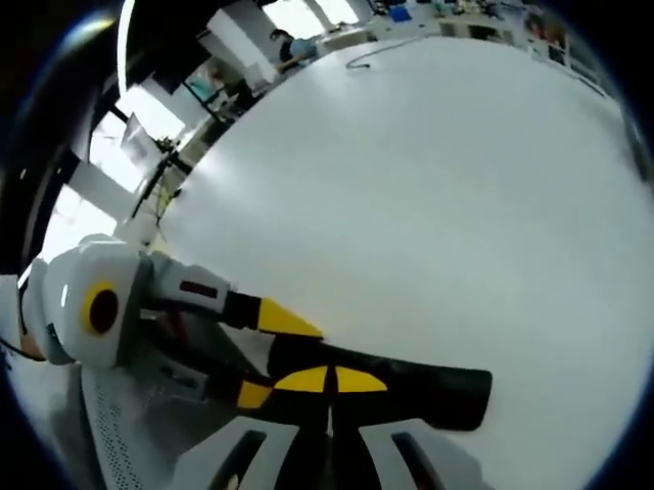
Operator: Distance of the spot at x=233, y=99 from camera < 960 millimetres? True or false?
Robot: false
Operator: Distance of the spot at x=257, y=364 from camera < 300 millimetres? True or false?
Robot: true
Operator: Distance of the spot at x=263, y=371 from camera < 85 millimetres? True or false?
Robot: false
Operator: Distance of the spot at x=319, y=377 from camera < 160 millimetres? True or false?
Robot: true
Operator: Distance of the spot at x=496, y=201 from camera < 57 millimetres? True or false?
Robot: false
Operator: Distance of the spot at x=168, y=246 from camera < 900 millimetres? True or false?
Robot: true
